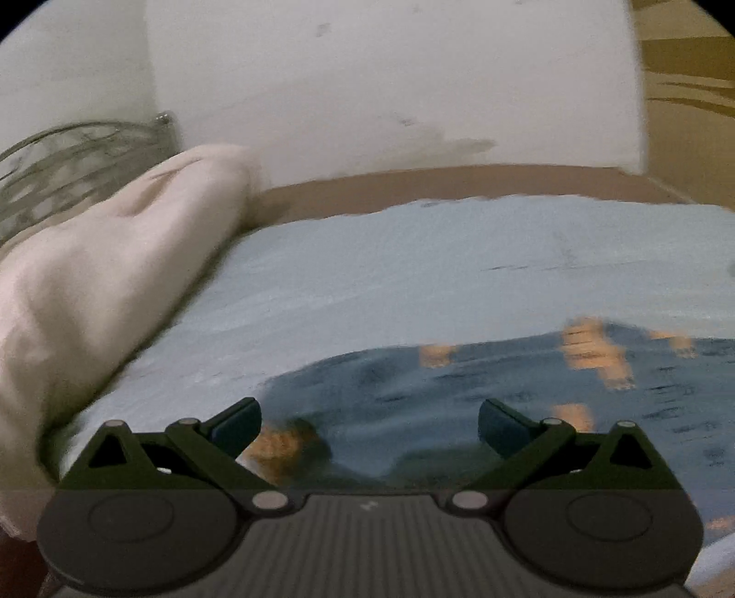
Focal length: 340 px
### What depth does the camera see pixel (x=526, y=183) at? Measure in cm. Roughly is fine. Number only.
91

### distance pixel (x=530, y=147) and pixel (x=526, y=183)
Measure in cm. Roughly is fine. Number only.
40

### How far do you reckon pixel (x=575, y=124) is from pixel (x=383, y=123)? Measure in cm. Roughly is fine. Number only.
81

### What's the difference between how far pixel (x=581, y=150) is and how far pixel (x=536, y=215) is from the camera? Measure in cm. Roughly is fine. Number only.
57

